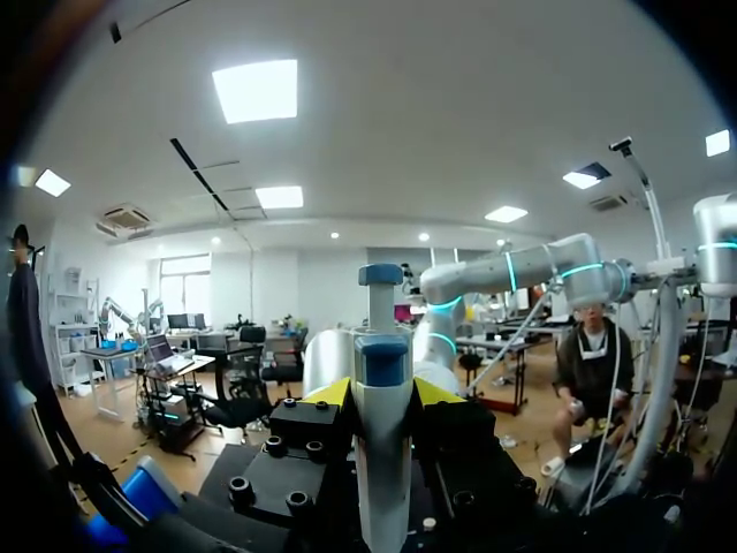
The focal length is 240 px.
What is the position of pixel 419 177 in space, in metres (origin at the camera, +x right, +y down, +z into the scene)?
(0.482, -1.356, 2.763)

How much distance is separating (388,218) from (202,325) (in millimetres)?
4570

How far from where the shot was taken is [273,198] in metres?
2.818

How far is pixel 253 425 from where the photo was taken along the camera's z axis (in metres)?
1.975

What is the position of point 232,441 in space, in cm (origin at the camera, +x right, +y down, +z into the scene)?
(-134.6, 139.1, 159.3)

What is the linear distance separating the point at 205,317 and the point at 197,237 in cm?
196.6

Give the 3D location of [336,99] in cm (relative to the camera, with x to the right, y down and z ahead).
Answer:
(-32.4, -140.5, 139.9)

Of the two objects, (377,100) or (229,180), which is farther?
(229,180)

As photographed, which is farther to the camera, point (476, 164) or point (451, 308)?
point (476, 164)

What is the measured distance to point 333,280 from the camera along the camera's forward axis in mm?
5219

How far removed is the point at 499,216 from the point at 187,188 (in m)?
4.877

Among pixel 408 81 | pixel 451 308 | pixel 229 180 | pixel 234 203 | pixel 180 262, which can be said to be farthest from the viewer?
pixel 180 262

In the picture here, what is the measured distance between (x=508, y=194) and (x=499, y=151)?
1.228 meters

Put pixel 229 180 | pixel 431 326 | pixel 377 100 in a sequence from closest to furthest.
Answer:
pixel 431 326 → pixel 377 100 → pixel 229 180

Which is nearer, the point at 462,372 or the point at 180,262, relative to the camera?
the point at 462,372

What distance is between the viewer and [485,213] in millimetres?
3967

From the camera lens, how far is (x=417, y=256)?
232.46 inches

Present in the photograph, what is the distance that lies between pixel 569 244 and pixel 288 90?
1769mm

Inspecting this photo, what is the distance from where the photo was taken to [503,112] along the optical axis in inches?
57.66

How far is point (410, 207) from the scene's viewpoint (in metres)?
3.737

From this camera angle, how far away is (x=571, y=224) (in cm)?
423.4

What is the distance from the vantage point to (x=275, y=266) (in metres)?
4.913

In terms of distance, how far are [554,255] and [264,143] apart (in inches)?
90.62
